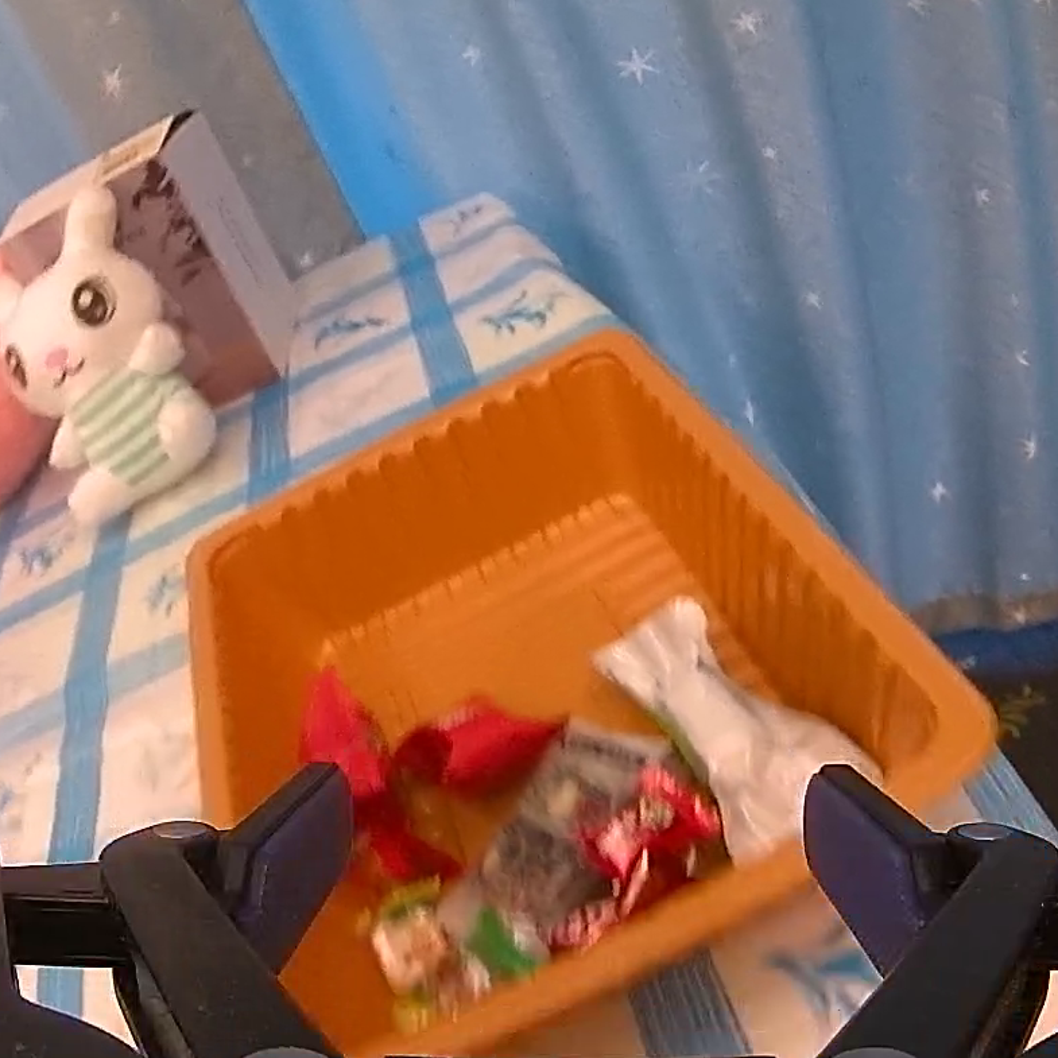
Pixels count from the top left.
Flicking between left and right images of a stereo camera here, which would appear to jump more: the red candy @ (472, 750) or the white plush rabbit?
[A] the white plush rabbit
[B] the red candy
B
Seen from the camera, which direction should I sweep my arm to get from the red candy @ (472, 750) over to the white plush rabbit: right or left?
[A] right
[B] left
B
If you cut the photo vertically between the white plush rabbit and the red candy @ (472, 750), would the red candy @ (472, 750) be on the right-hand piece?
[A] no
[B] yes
B
